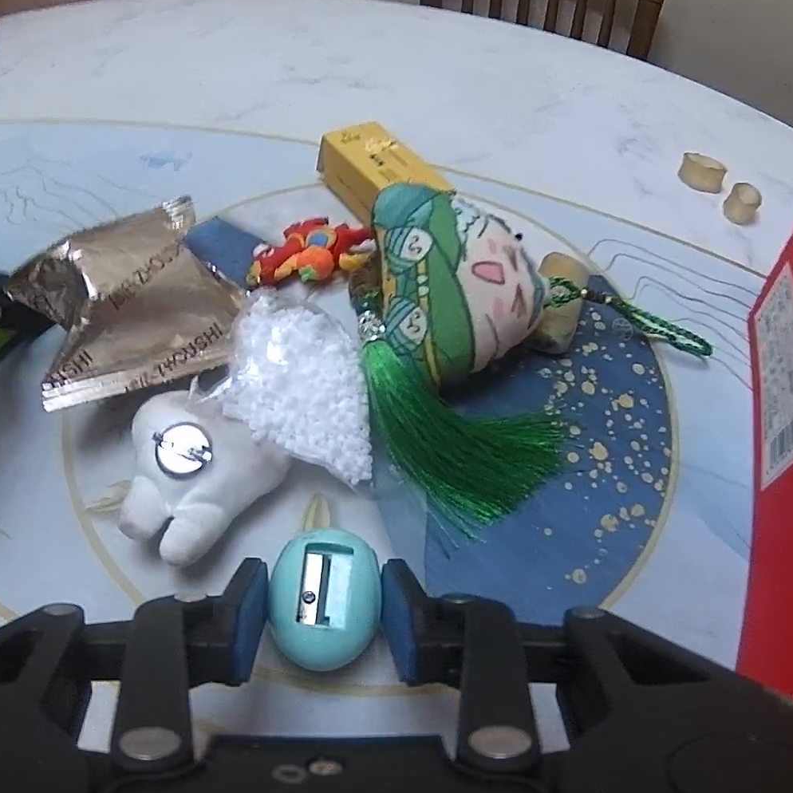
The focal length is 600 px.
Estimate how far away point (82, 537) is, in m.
0.20
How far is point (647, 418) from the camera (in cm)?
21.2
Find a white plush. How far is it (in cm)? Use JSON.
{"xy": [195, 506], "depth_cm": 17.8}
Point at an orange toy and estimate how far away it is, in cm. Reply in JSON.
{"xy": [315, 247], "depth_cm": 24.8}
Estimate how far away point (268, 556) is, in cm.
18.9
